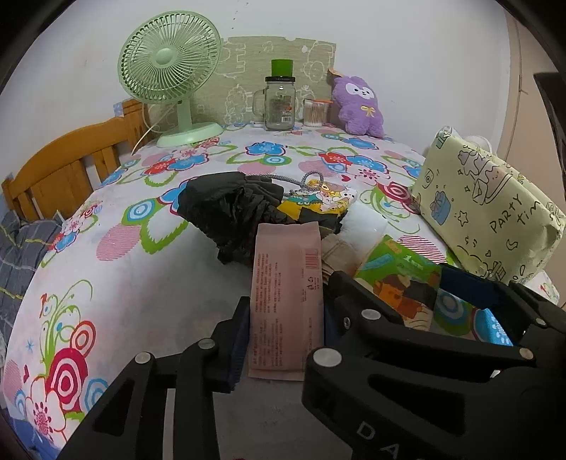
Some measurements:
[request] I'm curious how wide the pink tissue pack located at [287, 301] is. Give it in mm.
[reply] 37 millimeters
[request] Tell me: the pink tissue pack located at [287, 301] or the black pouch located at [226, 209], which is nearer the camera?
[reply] the pink tissue pack
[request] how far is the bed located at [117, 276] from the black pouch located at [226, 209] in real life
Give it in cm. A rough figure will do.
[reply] 11 centimeters
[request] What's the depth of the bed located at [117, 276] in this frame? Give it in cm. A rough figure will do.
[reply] 14 centimeters
